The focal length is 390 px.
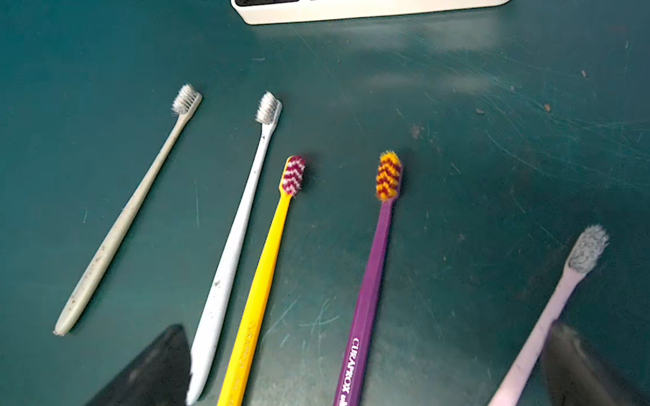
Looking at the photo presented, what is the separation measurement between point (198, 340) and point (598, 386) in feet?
0.753

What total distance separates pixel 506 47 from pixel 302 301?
0.653 feet

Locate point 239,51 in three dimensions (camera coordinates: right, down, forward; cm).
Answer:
(-7.2, -12.2, 32.4)

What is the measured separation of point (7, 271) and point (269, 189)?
0.781 feet

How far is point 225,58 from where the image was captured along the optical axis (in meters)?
0.329

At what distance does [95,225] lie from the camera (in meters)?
0.331

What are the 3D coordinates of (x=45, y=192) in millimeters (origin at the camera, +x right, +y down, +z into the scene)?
(-241, -13, 364)

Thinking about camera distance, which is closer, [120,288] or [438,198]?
[438,198]

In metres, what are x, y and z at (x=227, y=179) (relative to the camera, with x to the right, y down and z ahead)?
(-0.070, -0.019, 0.294)

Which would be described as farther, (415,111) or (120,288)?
(120,288)

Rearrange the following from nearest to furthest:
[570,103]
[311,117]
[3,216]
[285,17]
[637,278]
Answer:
[637,278], [570,103], [311,117], [285,17], [3,216]

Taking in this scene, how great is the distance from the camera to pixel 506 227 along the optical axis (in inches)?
8.38

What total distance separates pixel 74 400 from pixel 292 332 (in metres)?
0.158

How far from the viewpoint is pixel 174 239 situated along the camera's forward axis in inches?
11.75

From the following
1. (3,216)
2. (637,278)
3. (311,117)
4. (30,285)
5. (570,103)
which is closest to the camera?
(637,278)

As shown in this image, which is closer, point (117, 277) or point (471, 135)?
point (471, 135)

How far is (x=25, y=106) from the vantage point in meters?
0.413

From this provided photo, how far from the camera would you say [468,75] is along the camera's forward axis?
24.1 centimetres

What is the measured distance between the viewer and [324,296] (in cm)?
24.5

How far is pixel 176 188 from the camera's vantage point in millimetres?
310

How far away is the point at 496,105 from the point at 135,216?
27.3 centimetres

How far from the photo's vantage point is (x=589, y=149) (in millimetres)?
204

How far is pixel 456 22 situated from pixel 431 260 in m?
0.154
